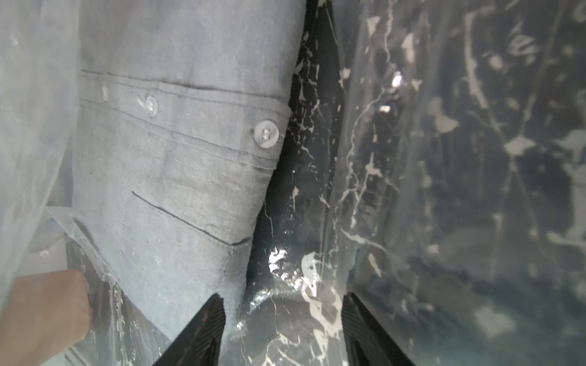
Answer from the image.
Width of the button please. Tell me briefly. About 1.3 centimetres across.
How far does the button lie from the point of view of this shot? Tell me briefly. Its depth is about 10.0 centimetres.
